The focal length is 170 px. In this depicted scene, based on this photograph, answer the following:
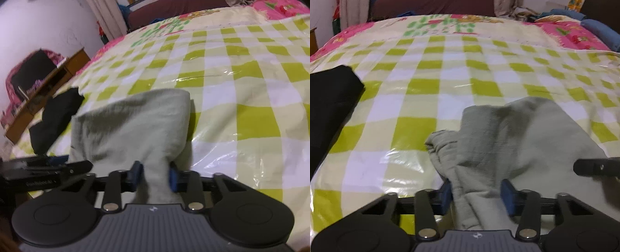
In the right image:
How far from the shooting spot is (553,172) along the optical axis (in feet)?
0.522

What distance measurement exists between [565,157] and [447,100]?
0.187m

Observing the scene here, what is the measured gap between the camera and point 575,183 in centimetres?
14.3

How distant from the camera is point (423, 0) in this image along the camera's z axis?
1.643 metres

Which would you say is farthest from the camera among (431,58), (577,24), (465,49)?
(577,24)

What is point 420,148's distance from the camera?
0.196m

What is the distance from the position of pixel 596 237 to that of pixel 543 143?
0.497ft

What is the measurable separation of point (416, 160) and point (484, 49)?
415 mm

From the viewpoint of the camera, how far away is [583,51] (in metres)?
0.588

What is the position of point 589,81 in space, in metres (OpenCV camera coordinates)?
(0.370, -0.145, 0.411)

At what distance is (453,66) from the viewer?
1.218ft

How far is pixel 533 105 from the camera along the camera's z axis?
0.222m

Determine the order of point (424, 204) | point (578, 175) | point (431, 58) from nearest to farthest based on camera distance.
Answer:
1. point (424, 204)
2. point (578, 175)
3. point (431, 58)

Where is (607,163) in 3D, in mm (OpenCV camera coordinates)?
(136, 33, 120)

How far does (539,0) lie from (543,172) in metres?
2.528

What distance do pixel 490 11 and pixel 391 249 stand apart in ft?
7.442

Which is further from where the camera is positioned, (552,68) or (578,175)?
(552,68)

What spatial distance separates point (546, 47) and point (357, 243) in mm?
783

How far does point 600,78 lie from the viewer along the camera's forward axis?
44.5 centimetres

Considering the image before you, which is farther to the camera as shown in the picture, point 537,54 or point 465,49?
point 537,54

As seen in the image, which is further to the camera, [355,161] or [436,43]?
[436,43]

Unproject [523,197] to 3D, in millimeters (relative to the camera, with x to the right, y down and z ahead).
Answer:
(36, 44, 97)

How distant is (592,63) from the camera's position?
1.809ft
